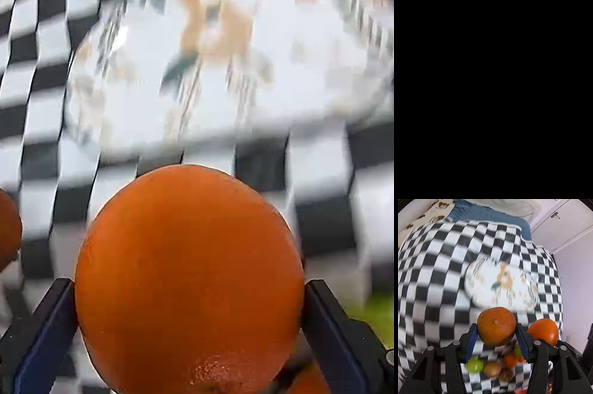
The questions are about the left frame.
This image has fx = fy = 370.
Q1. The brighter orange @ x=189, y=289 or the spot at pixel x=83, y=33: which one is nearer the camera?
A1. the brighter orange @ x=189, y=289

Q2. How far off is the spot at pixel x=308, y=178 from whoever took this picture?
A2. 19.9 cm

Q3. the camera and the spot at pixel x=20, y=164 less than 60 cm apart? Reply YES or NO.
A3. YES

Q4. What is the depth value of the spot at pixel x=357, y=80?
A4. 18.4 cm

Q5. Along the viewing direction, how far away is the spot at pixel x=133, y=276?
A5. 9.3 cm

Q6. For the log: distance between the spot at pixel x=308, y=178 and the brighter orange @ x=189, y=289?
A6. 13.0 cm

